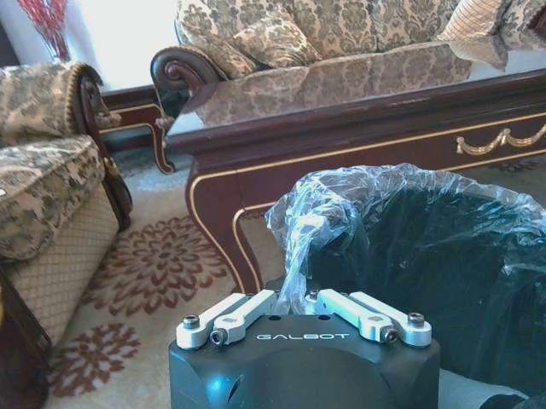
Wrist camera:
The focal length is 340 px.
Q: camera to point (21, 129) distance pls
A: 1049 mm or so.
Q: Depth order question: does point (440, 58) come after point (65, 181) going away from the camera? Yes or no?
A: yes
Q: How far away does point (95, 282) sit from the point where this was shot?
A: Roughly 1094 mm from the viewpoint.
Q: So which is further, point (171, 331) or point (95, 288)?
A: It's point (95, 288).
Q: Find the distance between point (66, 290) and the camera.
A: Looks like 889 mm.
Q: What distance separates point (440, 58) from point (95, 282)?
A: approx 1313 mm
